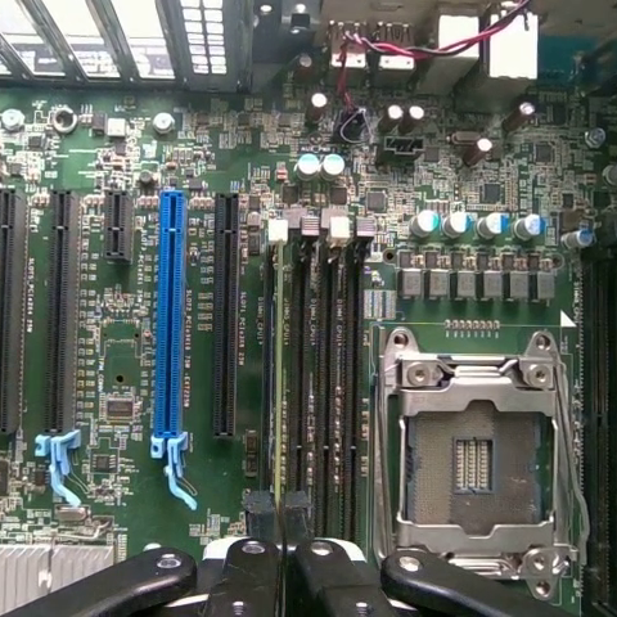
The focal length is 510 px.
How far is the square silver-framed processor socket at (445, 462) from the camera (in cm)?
19.6
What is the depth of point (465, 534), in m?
0.189
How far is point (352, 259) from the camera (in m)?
0.191
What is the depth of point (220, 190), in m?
0.197
